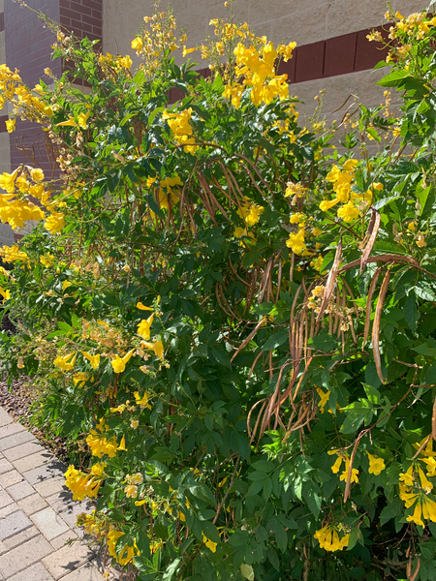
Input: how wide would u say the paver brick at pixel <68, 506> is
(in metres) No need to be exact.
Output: About 0.1 m.
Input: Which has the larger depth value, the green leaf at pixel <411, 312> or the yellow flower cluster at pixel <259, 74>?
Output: The yellow flower cluster.
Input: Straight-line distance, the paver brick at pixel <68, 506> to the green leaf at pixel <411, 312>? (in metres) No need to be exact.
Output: About 1.6 m.
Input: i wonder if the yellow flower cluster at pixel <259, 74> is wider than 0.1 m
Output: Yes.
